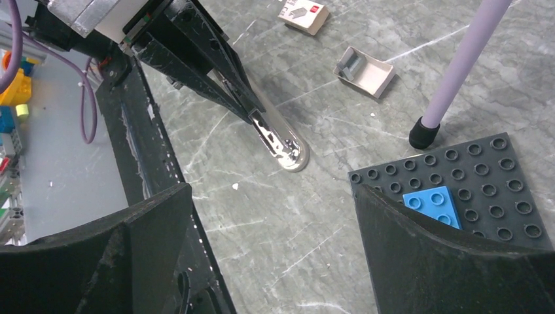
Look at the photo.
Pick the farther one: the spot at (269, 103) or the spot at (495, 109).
The spot at (269, 103).
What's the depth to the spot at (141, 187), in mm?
About 445 millimeters.
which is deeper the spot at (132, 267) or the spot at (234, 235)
The spot at (234, 235).
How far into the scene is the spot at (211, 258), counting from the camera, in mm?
About 357 millimeters.
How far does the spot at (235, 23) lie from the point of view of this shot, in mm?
About 398 millimeters.
